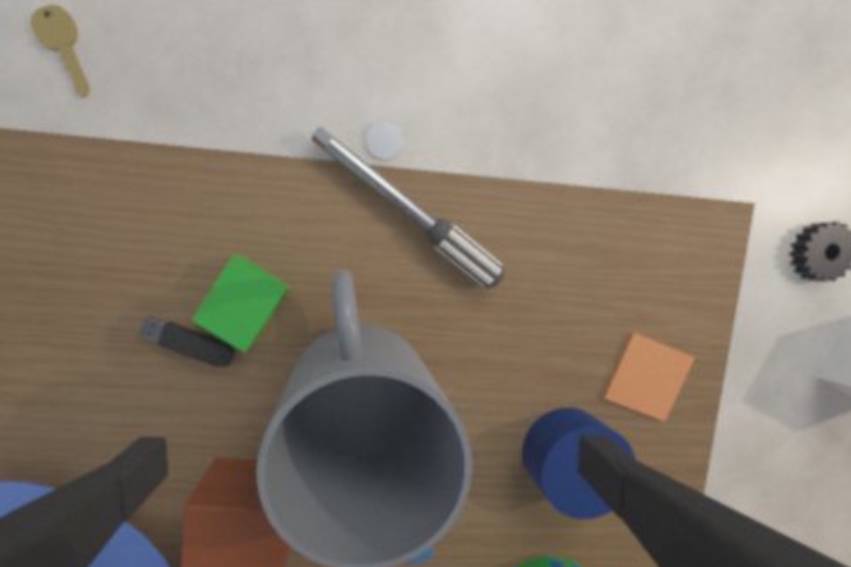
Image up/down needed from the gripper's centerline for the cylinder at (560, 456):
down
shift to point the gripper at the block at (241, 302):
left by 0.074 metres, up by 0.024 metres
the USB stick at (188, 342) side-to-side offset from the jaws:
left by 0.108 metres
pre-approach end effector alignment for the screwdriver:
right by 0.033 metres, up by 0.065 metres
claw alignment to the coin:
right by 0.005 metres, up by 0.116 metres
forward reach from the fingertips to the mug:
0.145 metres
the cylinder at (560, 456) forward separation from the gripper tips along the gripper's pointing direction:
0.126 metres
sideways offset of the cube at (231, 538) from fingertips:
left by 0.073 metres
